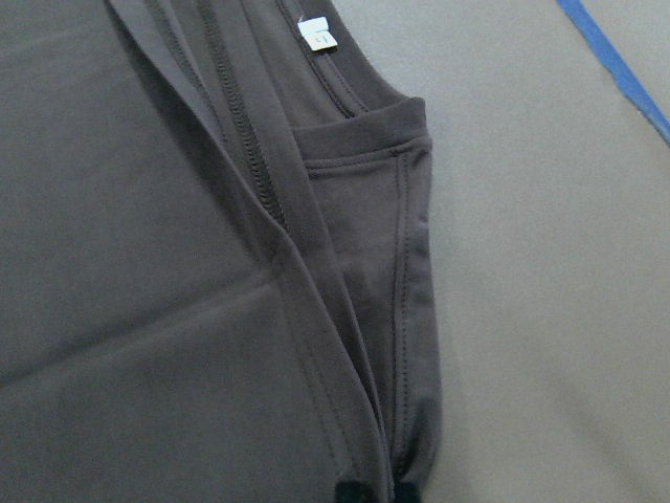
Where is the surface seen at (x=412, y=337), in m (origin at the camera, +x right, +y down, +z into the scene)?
(0.028, 0.032, 0.175)

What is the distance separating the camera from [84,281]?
18.7 cm

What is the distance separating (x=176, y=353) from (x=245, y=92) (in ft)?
0.38

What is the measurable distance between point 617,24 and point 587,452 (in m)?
0.19

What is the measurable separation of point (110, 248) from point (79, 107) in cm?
7.3

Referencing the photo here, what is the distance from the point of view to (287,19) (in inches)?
9.06

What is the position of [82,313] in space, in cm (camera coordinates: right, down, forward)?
(-9.6, 2.4, 18.3)

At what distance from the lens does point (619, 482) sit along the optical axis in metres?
0.16

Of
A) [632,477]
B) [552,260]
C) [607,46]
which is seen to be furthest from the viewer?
[607,46]

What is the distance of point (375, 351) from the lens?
17.4 centimetres

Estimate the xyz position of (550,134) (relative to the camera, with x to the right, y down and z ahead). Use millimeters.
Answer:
(90, -48, 204)

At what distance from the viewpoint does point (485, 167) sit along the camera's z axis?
0.20 m

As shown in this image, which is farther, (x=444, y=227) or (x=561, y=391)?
(x=444, y=227)

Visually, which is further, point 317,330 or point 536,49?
point 536,49

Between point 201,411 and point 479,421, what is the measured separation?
0.315ft

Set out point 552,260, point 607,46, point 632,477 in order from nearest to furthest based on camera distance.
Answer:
point 632,477, point 552,260, point 607,46

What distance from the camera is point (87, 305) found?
18.4 centimetres

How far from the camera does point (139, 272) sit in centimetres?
18.8

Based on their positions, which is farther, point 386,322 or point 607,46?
point 607,46

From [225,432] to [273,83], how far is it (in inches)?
5.80

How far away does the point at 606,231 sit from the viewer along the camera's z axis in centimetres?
18.7

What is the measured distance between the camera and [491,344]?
6.85 inches

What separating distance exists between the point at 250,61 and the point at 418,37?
7.9 cm
